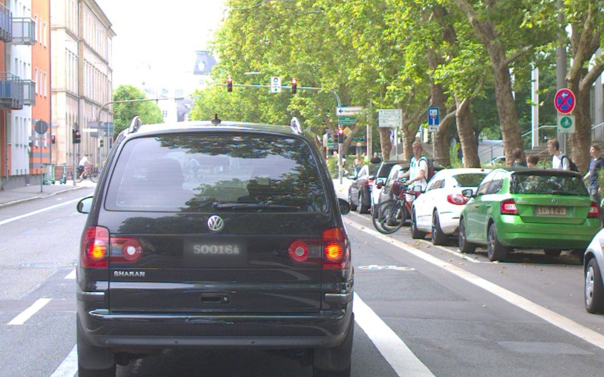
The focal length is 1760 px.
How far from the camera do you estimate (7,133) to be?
76863 millimetres

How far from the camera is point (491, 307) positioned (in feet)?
59.9

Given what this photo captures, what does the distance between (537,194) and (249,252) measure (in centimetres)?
1681

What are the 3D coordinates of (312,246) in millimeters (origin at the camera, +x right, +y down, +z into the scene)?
(61, 336, 10263)

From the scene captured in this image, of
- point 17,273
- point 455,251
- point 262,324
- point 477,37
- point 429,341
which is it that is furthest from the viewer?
point 477,37

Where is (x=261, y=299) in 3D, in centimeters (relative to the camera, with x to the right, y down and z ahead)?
(-24, 64, 1021)

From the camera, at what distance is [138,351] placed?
10.1 m

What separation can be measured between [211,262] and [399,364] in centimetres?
313

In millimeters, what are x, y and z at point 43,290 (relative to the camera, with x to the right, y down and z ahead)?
(-2858, 1122, 19443)

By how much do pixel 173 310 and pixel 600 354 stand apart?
16.3ft

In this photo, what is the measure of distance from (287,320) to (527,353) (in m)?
4.23

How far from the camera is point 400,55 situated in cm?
7215

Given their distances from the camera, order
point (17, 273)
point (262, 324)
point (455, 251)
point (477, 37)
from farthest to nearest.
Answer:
1. point (477, 37)
2. point (455, 251)
3. point (17, 273)
4. point (262, 324)

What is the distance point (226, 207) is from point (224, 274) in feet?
1.29

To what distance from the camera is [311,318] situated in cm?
1037

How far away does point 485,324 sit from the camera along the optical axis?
16319 mm

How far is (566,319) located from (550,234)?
939 cm

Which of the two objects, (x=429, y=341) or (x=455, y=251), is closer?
(x=429, y=341)

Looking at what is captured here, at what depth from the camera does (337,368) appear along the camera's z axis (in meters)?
10.6

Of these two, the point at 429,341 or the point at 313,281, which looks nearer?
the point at 313,281

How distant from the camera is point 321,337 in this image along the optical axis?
10188 millimetres

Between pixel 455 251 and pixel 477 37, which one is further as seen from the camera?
pixel 477 37

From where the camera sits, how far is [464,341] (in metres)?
14.8
